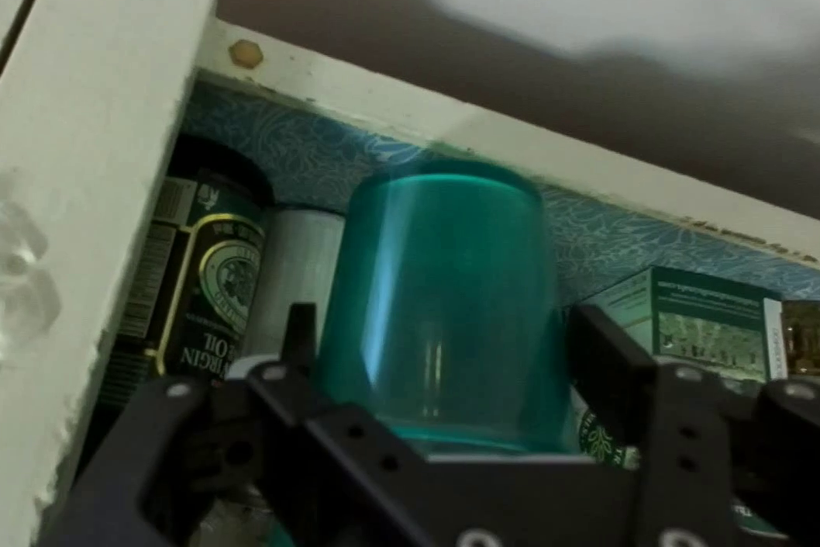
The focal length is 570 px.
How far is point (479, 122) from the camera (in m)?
0.217
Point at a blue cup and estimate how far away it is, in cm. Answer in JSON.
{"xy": [453, 260], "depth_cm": 15.8}
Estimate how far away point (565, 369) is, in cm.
15.5
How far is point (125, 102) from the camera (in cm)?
15.9
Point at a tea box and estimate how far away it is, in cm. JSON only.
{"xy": [708, 313], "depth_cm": 26.8}
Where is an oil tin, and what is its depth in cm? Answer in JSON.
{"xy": [220, 275], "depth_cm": 21.9}
